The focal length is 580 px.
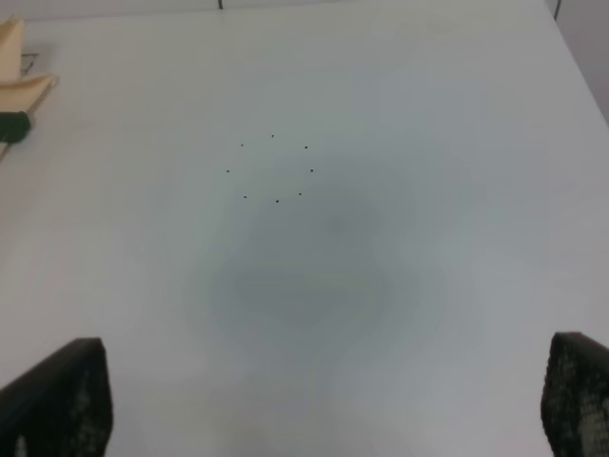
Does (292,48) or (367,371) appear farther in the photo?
(292,48)

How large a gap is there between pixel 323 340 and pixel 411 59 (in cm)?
34.9

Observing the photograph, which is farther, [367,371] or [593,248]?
[593,248]

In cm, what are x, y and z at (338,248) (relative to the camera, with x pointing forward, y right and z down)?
(44.7, 2.4, 1.5)

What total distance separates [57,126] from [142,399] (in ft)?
0.997

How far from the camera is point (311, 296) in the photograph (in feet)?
1.372

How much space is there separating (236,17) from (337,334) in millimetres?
434

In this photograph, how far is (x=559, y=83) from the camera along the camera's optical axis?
57.9cm

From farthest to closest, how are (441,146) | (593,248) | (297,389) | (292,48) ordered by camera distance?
(292,48), (441,146), (593,248), (297,389)

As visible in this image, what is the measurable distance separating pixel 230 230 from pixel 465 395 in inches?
8.38

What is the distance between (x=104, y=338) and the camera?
399 mm

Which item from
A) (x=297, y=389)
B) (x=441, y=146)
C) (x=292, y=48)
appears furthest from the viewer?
(x=292, y=48)

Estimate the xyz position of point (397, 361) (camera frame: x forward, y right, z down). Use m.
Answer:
(0.383, 0.060, 0.087)

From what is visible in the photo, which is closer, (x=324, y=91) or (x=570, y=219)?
(x=570, y=219)

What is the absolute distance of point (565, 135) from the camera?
1.731 ft

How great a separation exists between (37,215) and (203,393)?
219 mm

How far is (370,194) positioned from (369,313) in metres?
0.118

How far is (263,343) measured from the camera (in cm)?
39.4

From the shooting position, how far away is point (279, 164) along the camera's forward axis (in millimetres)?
512

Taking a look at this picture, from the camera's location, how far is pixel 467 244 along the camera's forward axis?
447 millimetres

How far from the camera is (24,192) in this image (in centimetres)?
49.5

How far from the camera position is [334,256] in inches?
17.39

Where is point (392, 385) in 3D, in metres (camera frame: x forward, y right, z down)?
(0.373, 0.055, 0.100)
